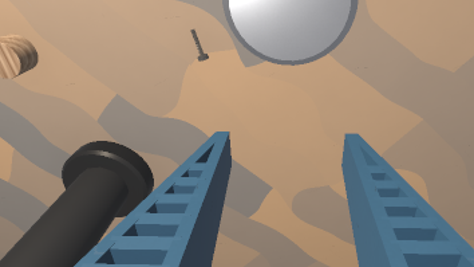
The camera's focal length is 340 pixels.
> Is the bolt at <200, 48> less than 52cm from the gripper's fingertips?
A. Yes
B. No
A
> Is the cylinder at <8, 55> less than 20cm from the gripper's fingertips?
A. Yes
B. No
B
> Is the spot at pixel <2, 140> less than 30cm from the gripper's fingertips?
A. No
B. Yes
A
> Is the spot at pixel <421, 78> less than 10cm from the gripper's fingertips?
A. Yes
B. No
B
